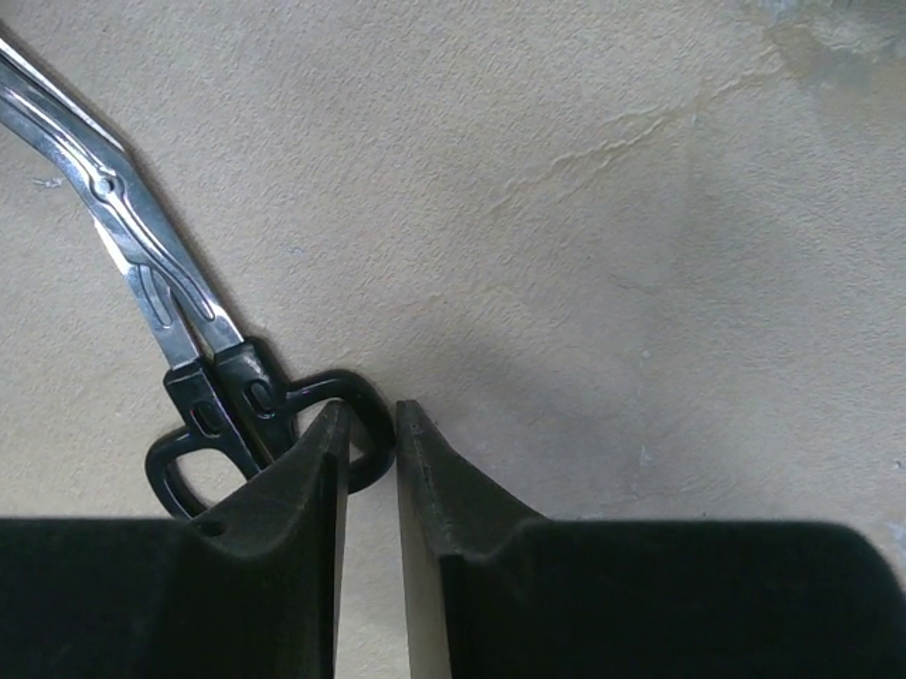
The range from the camera to the scissors is 14.9 cm.
From the hand's current position, the scissors is to the left.
